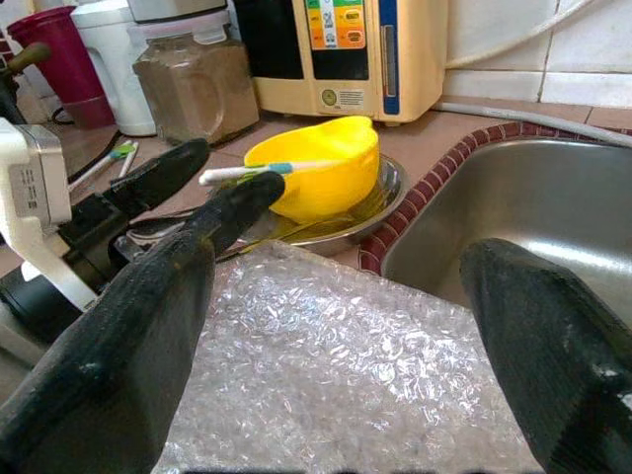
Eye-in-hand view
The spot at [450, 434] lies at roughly 145mm from the camera.
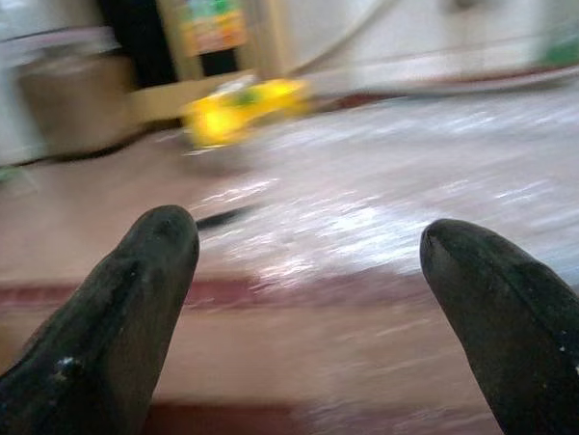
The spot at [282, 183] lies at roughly 235mm from the camera.
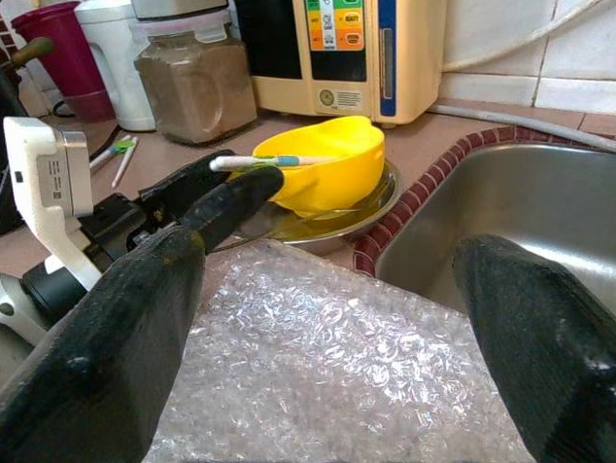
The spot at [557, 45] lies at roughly 441mm from the camera.
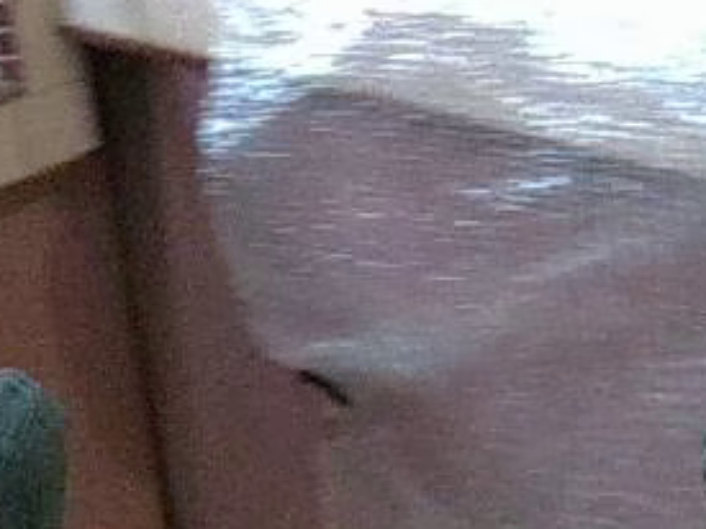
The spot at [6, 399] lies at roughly 91mm from the camera.
